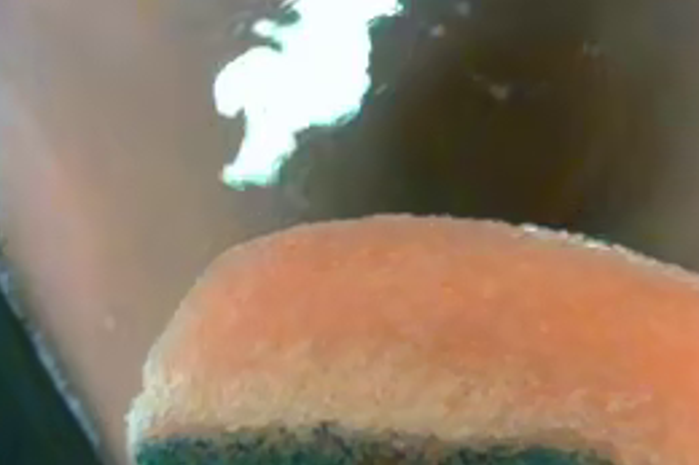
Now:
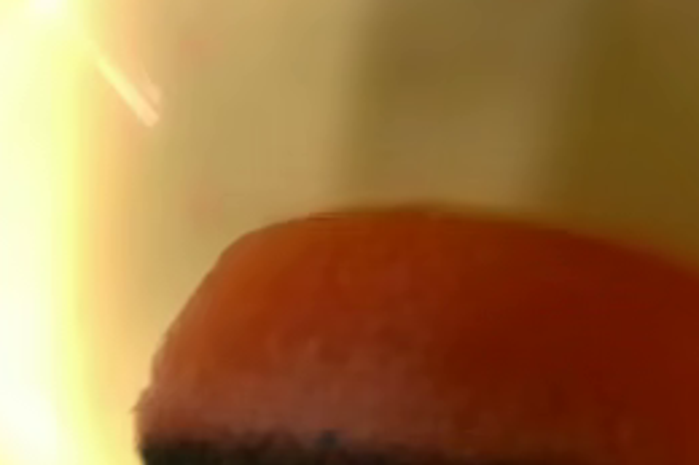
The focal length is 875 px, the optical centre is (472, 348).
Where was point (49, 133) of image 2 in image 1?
out of view
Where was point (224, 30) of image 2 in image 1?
out of view
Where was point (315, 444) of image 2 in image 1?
moved
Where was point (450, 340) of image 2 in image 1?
moved
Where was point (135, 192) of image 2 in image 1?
out of view
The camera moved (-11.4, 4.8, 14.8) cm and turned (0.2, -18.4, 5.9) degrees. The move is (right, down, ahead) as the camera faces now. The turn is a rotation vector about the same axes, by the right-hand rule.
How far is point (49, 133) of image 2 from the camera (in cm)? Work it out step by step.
Match in image 1: out of view, so can't triangulate
Depth by eye ≈ 8.7 cm
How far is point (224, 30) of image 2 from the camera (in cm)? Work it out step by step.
Match in image 1: out of view, so can't triangulate
Depth by eye ≈ 7.7 cm
